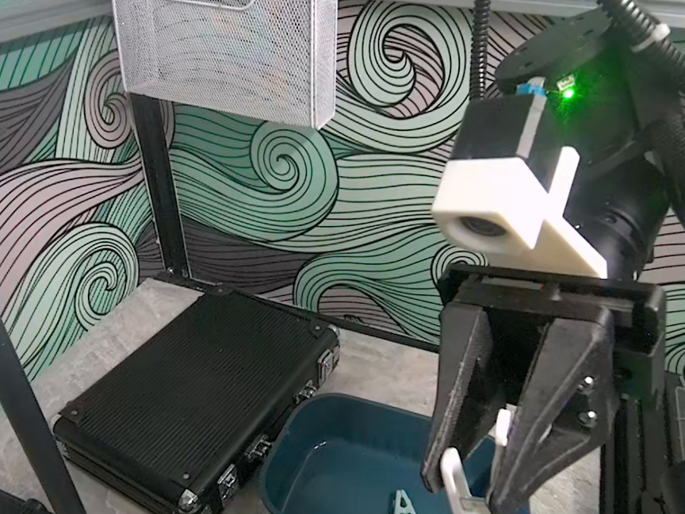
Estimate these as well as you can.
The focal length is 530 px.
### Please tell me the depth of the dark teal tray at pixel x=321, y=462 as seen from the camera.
Somewhere near 57.3cm.

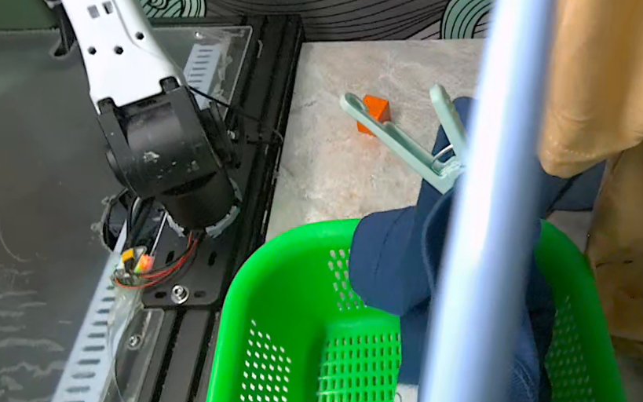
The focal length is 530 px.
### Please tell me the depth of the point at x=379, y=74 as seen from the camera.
Somewhere near 67.7cm.

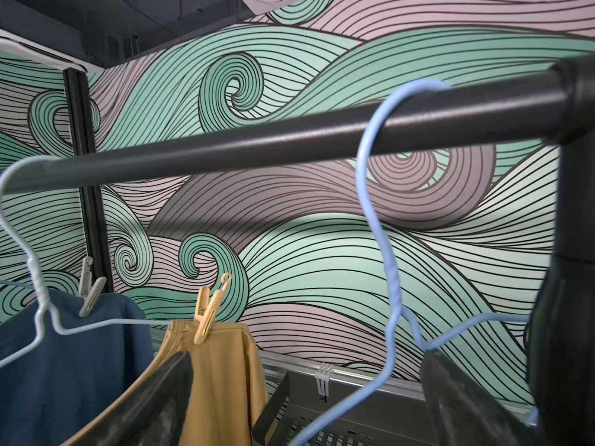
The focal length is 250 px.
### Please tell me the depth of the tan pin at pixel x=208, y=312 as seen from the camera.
Somewhere near 28.5cm.

